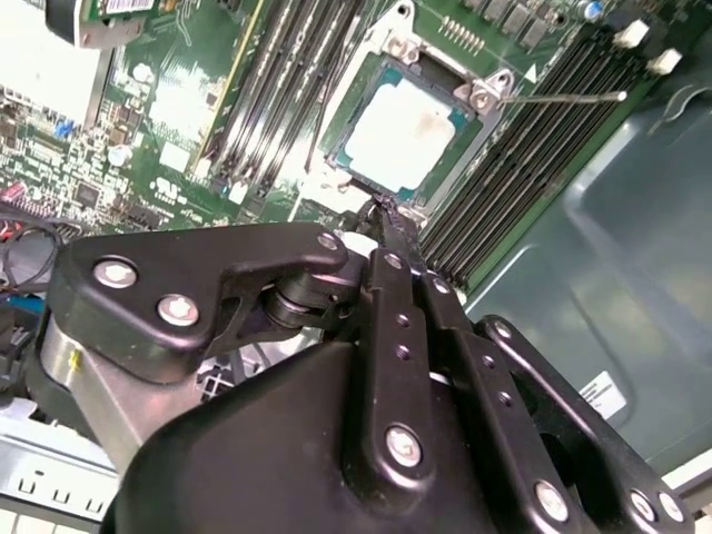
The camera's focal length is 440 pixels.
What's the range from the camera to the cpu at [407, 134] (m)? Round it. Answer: 0.21 m from the camera.
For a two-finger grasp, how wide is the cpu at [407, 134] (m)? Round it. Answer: Around 0.04 m, I'd say.
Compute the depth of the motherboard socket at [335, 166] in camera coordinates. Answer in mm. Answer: Looks like 227 mm.
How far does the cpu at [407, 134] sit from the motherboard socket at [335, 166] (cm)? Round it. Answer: They're about 4 cm apart.
